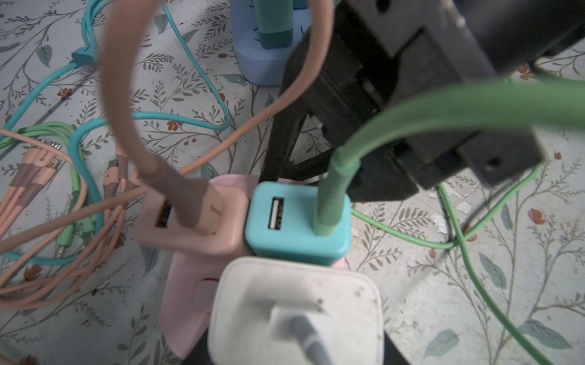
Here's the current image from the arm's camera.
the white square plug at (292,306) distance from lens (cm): 6
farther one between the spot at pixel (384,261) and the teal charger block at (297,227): spot at pixel (384,261)
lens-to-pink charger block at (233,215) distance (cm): 8
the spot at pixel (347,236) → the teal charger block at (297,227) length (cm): 2
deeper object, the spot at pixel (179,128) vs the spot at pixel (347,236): spot at pixel (179,128)
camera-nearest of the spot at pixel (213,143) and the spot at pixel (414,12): spot at pixel (414,12)
